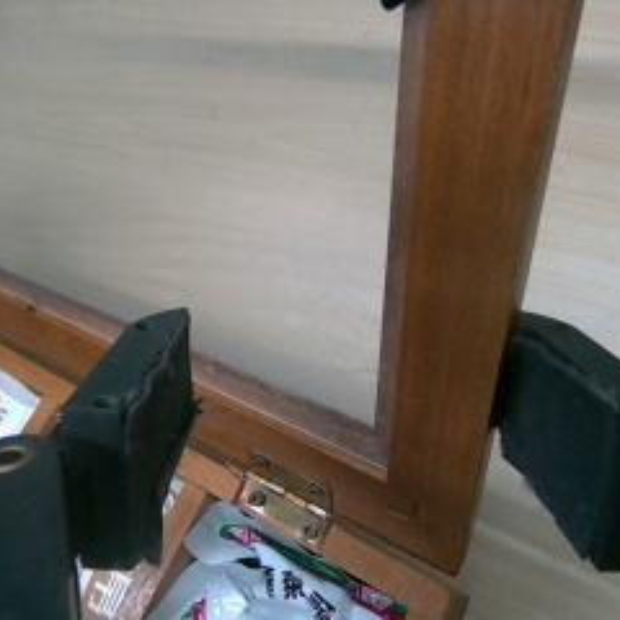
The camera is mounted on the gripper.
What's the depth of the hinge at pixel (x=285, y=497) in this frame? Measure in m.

0.138 meters.

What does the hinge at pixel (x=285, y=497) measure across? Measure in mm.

Best guess: 13 millimeters.

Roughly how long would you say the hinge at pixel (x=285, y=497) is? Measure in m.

0.024 meters, roughly.

